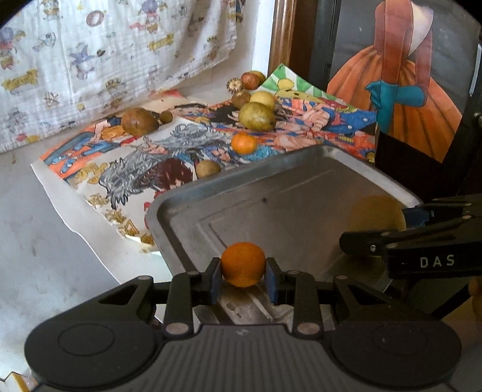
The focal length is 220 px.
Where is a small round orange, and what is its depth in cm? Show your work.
Position in the image: (243, 260)
Edge pixels: (243, 242), (243, 287)
Size in the image = 287 - 242 = 45 px
Physical size ~ 3.0 cm
Distance = focal length * physical size / size in the image = 220 * 3.0 / 45 = 14.7 cm
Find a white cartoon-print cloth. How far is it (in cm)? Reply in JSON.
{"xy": [77, 61], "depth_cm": 24.6}
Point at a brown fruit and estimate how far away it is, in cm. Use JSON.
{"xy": [138, 121], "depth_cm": 31.8}
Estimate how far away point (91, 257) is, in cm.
17.4
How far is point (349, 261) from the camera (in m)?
0.190
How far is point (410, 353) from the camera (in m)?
0.039
